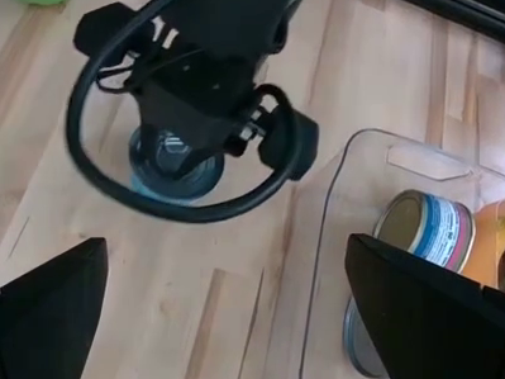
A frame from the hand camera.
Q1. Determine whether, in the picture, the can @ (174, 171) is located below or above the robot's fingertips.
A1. Above

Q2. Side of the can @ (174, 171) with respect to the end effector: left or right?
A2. Left

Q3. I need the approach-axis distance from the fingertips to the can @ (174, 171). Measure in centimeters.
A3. About 22.8 centimeters

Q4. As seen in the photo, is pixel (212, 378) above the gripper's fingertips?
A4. No

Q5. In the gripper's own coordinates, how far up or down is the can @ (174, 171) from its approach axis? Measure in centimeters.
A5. 5.0 centimeters down

